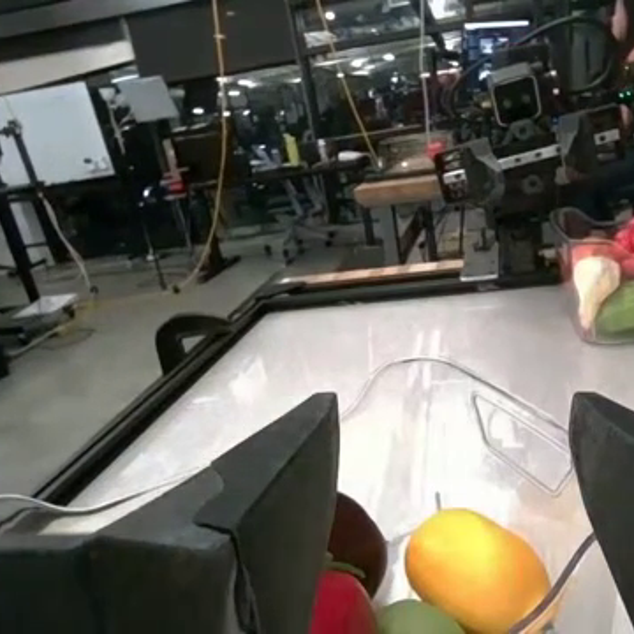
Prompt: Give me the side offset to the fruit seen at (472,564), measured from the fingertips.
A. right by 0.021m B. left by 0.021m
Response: A

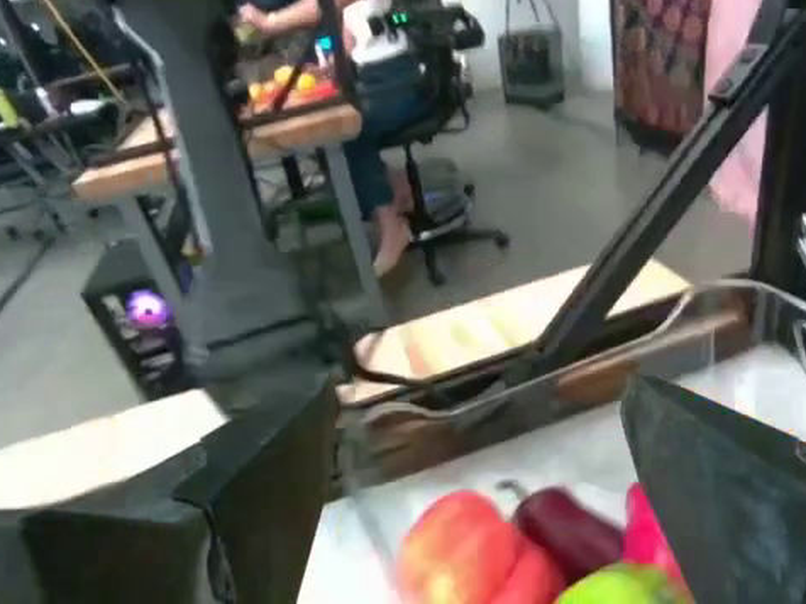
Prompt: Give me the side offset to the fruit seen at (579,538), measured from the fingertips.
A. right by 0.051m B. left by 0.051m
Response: A

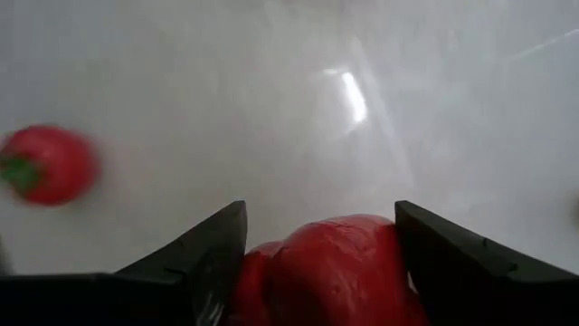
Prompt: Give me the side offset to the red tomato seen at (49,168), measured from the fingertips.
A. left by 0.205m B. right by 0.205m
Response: A

